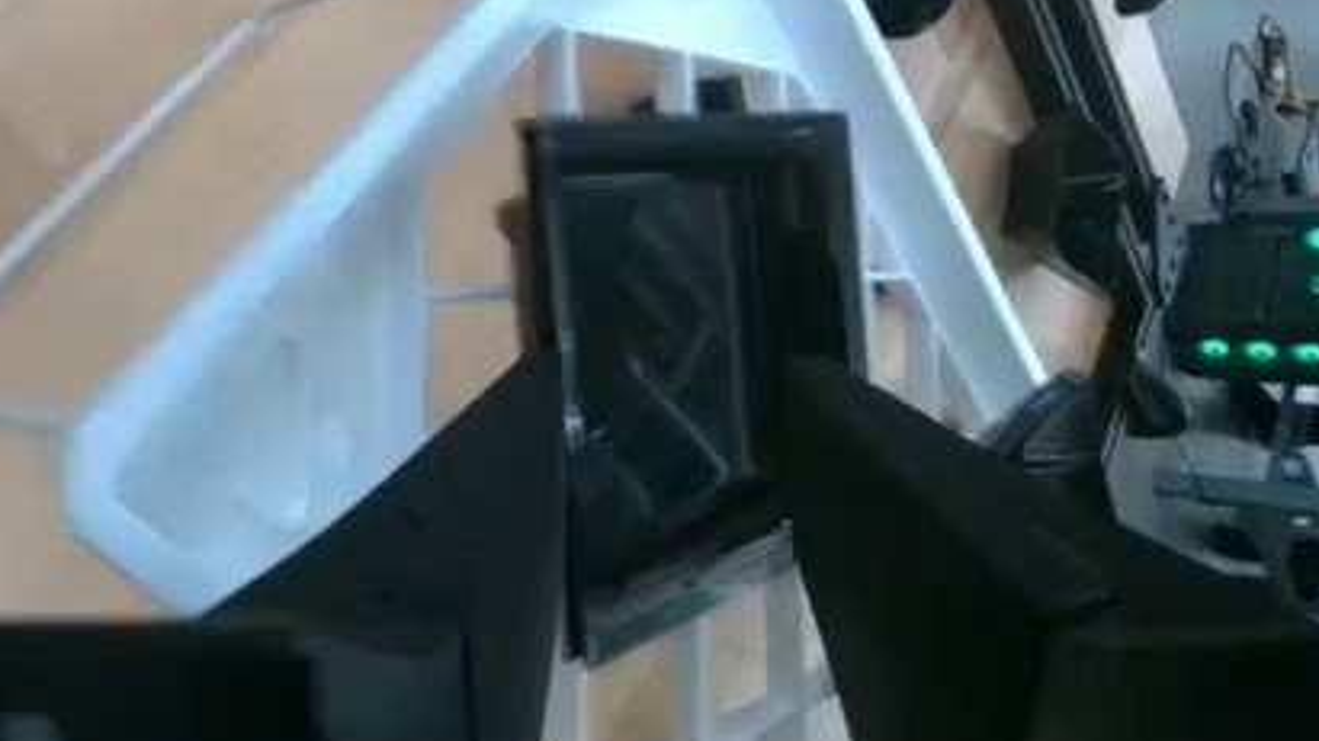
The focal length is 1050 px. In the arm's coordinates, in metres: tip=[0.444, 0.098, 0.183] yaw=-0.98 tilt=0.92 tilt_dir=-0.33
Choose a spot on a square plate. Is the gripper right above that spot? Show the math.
Square plate: at (665, 373)
Going straight down, the gripper lands at: (40, 396)
Offset right in the picture: about 0.014 m
Offset up in the picture: about 0.004 m
Picture right, in the arm's axes = (cos(yaw), sin(yaw)) = (cos(-0.98), sin(-0.98)) = (0.557, -0.830)
Picture up, in the arm's axes = (-sin(yaw), cos(yaw)) = (0.830, 0.557)
Move = offset right * picture right + offset up * picture up = 0.014 * (0.557, -0.830) + 0.004 * (0.830, 0.557) = (0.011, -0.009) m
New position = tip + move = (0.444, 0.098) + (0.011, -0.009) = (0.455, 0.089) m
Length of the move = sqrt(0.011^2 + (-0.009)^2) = 0.014 m
Lined up (within 0.02 m)? 0.014 < 0.02, so yes
